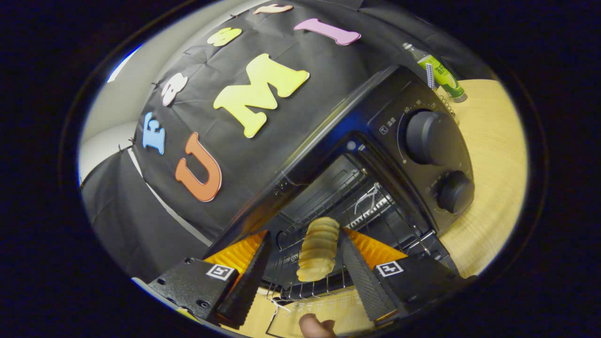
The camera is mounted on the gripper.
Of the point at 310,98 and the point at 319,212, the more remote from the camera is the point at 310,98.
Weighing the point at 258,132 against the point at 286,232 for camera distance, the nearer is the point at 286,232.
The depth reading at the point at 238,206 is 57.9 centimetres.
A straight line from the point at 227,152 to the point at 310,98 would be 38.0 centimetres long.
